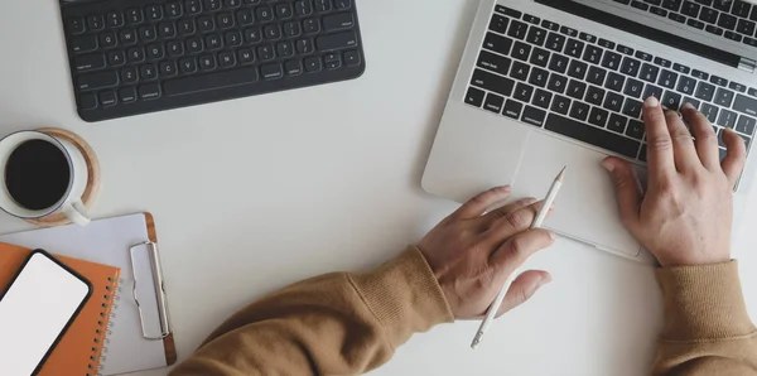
How long does the white pen at pixel (516, 271) measure from end to end?
=> 19.0 cm
how long the laptop key at pixel (592, 135) in real life
=> 9.1 cm
Exceeds 20 cm in width: the cork coaster at pixel (90, 174)? True or false?
=> false
Next, the distance between the cork coaster at pixel (90, 174) and the white pen at pixel (516, 271).
=> 41.4 cm
Compute the depth of the cork coaster at pixel (90, 174) in camera coordinates.
=> 100.6 cm
